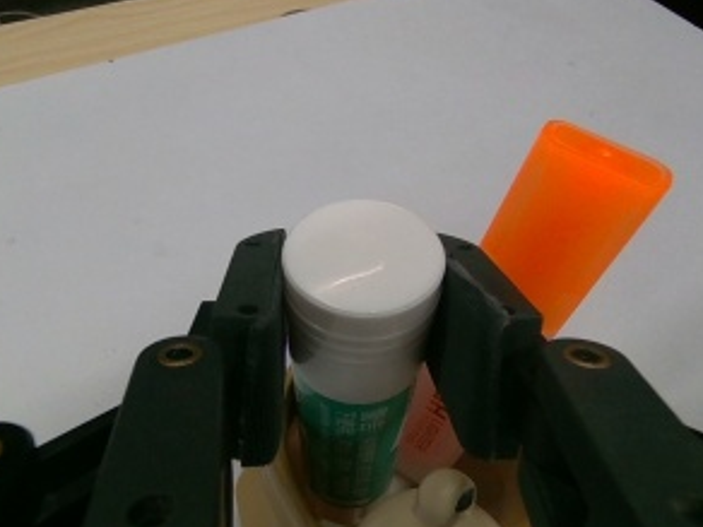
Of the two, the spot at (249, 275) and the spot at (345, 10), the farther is the spot at (345, 10).
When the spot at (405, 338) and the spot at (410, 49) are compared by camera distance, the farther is the spot at (410, 49).
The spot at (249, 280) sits 3.5 in from the camera.
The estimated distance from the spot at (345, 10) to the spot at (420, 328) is 12.7 in.
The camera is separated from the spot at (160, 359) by 2.8 in.
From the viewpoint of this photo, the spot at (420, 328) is 3.7 in away.
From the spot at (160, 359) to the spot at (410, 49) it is 12.4 in.
